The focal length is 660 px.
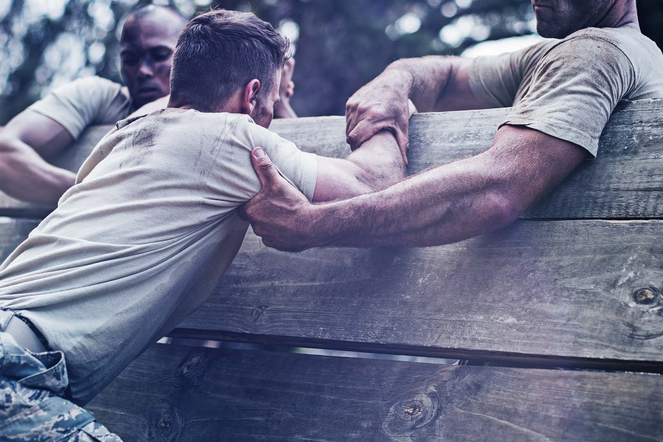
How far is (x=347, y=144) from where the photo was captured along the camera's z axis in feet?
6.63

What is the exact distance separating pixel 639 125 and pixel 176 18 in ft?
6.41

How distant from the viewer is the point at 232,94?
1.67 m

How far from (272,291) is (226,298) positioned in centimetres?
15

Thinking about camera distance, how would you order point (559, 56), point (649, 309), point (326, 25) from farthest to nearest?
point (326, 25), point (559, 56), point (649, 309)

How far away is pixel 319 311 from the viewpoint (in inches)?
69.9

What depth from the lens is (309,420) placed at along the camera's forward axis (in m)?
1.65

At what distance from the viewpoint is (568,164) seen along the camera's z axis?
1632 mm

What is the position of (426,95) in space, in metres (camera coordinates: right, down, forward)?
(0.31, -0.41, 2.20)

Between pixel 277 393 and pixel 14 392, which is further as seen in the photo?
pixel 277 393

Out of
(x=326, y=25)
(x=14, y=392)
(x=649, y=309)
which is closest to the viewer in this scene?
(x=14, y=392)

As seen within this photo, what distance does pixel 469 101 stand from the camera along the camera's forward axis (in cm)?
225

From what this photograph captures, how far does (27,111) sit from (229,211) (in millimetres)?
1242

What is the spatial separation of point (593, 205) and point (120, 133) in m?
1.17

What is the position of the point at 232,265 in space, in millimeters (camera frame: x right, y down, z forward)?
(-301, 134, 1999)

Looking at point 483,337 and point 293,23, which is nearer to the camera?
point 483,337

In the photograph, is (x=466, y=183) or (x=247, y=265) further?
(x=247, y=265)

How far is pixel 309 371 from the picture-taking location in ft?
5.66

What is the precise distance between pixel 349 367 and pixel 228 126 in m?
0.68

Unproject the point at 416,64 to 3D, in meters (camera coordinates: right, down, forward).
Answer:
(0.28, -0.51, 2.19)

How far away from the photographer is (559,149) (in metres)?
1.59

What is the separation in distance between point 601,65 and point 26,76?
18.1 ft

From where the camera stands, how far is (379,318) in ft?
5.57
